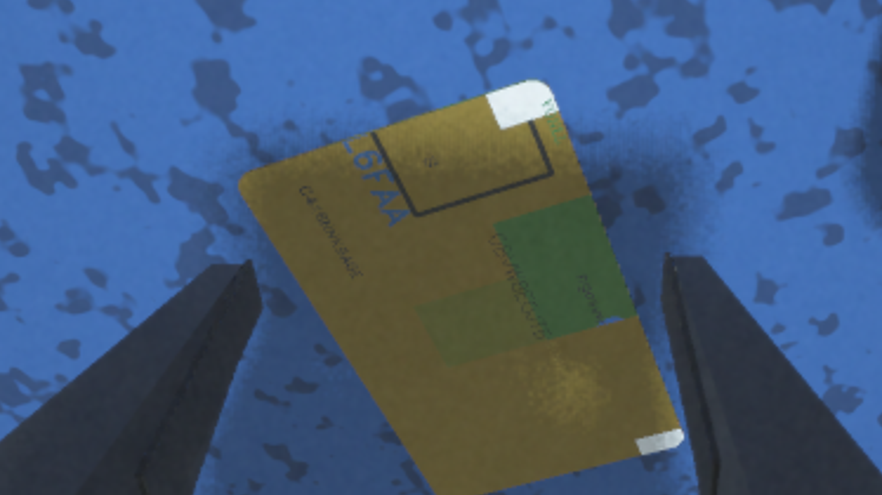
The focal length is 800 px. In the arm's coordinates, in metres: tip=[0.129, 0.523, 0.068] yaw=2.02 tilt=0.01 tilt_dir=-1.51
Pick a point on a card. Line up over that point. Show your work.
Card: pixel (472, 291)
Going straight down, the gripper lands at: (481, 136)
Gap right in the picture ≈ -0.003 m
Gap up in the picture ≈ -0.031 m
Picture right, in the arm's axes = (cos(yaw), sin(yaw)) = (cos(2.02), sin(2.02)) = (-0.434, 0.901)
Picture up, in the arm's axes = (-sin(yaw), cos(yaw)) = (-0.901, -0.434)
Move = gap right * picture right + gap up * picture up = -0.003 * (-0.434, 0.901) + (-0.031) * (-0.901, -0.434) = (0.029, 0.011) m
Goal = tip + move = (0.129, 0.523) + (0.029, 0.011) = (0.158, 0.534) m
Distance to move = sqrt(0.029^2 + 0.011^2) = 0.031 m
Lined up before the move (within 0.02 m)? 0.031 >= 0.02, so no
